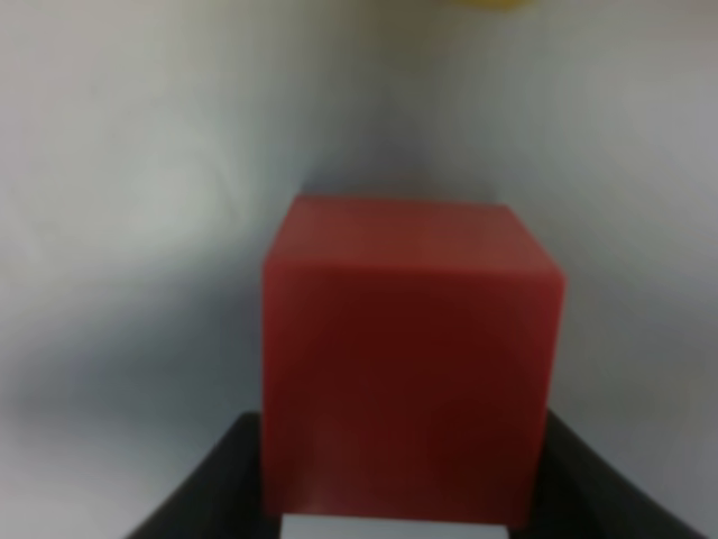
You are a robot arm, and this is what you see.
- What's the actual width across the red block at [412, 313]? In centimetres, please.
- I'd put it at 4 cm.
